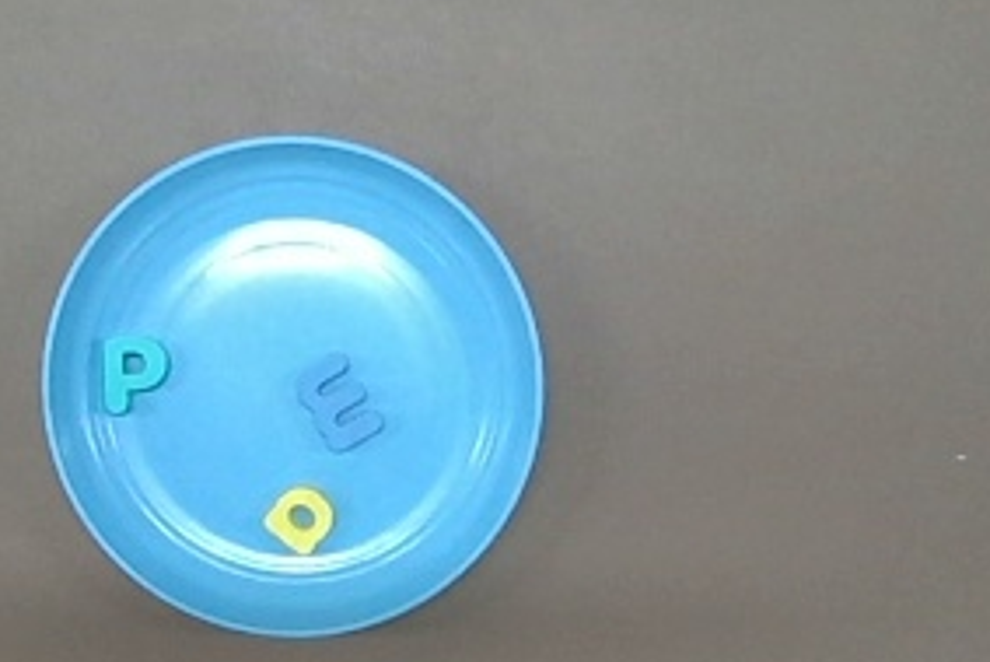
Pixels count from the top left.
- Can you estimate how wide the blue plate at (295, 390) actually is? Tell me briefly.
- About 19.6 centimetres.
- Work out how far the blue plate at (295, 390) is from the camera's viewpoint. Tell me briefly.
- Around 55.2 centimetres.
